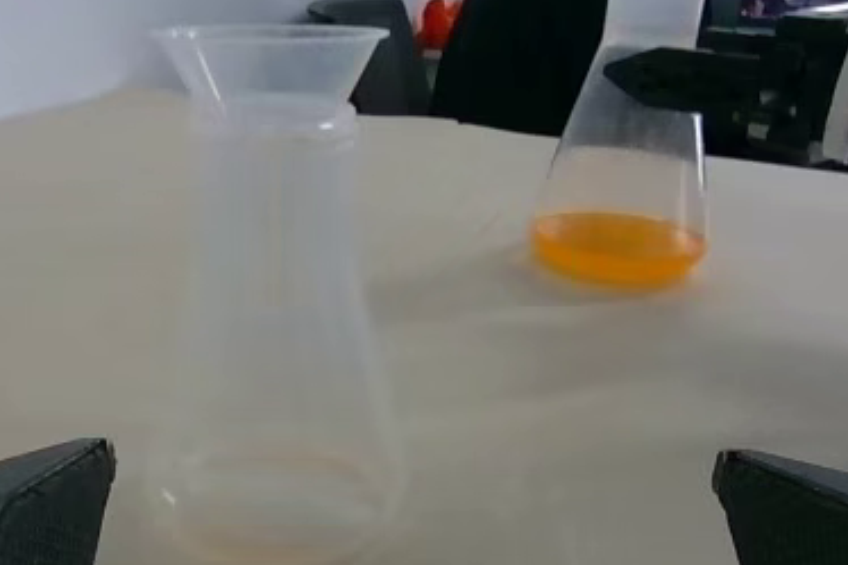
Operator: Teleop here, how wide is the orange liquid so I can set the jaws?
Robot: Somewhere near 3.4 centimetres.
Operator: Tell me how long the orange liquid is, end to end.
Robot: It's 8.2 centimetres long.
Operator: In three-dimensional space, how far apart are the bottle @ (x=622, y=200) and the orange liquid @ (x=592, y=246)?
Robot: It's about 2.6 centimetres.
